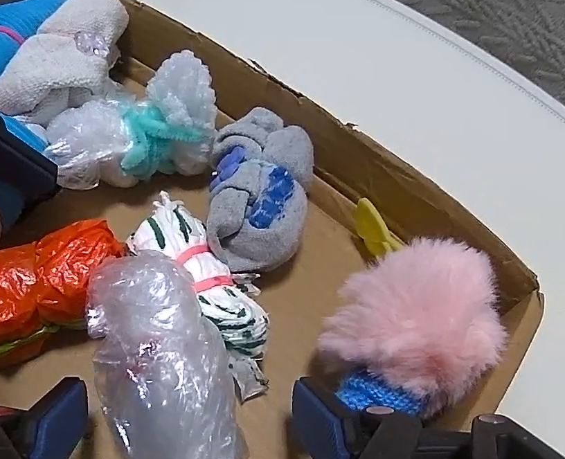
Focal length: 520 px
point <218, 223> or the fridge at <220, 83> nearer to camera This image doesn't seem to have a fridge in it.
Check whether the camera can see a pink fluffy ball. yes
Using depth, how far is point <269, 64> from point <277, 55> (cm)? 1.1 centimetres
